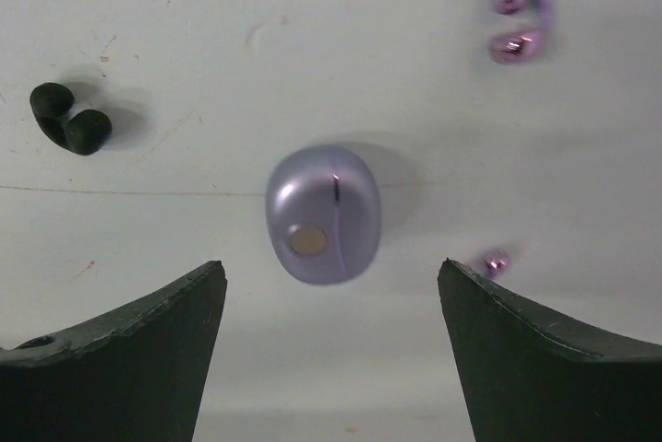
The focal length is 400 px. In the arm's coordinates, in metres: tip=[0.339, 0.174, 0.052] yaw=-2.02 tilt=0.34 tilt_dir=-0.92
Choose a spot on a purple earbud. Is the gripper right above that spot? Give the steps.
Purple earbud: pixel (517, 43)
Going straight down, the gripper lands at: (325, 243)
Error right in the image ≈ 0.074 m
Error up in the image ≈ 0.072 m
Image right, in the arm's axes = (cos(yaw), sin(yaw)) = (cos(-2.02), sin(-2.02)) = (-0.434, -0.901)
Image up, in the arm's axes = (-sin(yaw), cos(yaw)) = (0.901, -0.434)
Move = error right × image right + error up × image up = 0.074 × (-0.434, -0.901) + 0.072 × (0.901, -0.434) = (0.033, -0.098) m
New position = tip + move = (0.339, 0.174) + (0.033, -0.098) = (0.372, 0.076) m
Length of the move = √(0.033² + (-0.098)²) = 0.103 m
Lined up (within 0.02 m)? 0.103 ≥ 0.02, so no
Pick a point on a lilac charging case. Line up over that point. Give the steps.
Lilac charging case: pixel (323, 215)
Going straight down, the gripper lands at: (325, 243)
Error right in the image ≈ -0.001 m
Error up in the image ≈ 0.013 m
Image right, in the arm's axes = (cos(yaw), sin(yaw)) = (cos(-2.02), sin(-2.02)) = (-0.434, -0.901)
Image up, in the arm's axes = (-sin(yaw), cos(yaw)) = (0.901, -0.434)
Move = error right × image right + error up × image up = -0.001 × (-0.434, -0.901) + 0.013 × (0.901, -0.434) = (0.012, -0.005) m
New position = tip + move = (0.339, 0.174) + (0.012, -0.005) = (0.351, 0.169) m
Length of the move = √(0.012² + (-0.005)²) = 0.013 m
Lined up before the move (within 0.02 m)? 0.013 < 0.02, so yes
